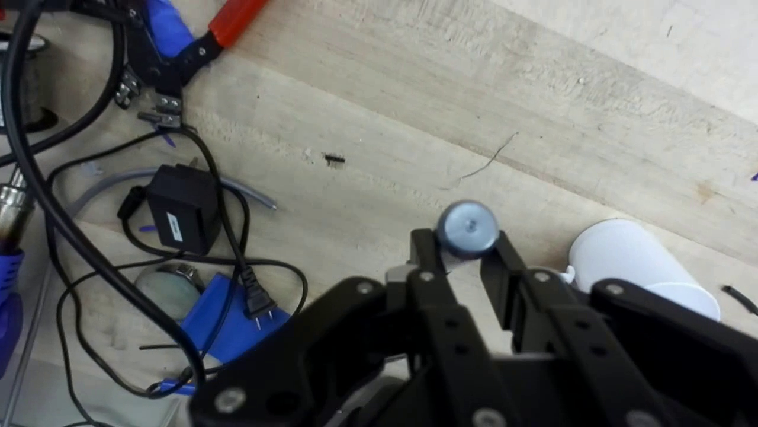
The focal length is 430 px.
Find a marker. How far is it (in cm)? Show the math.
Pixel: (469, 230)
Edges: (439, 242), (496, 219)
Apparent size = √((496 - 439)² + (242 - 219)²) = 61 px
Real size ≈ 2.2 cm
Depth = focal length × real size / apparent size = 430 × 2.2 / 61 = 15.5 cm
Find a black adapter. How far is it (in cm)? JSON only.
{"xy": [185, 207], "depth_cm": 29.7}
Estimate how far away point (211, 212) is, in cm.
32.1
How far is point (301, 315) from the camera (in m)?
0.11
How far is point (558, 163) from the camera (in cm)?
32.0
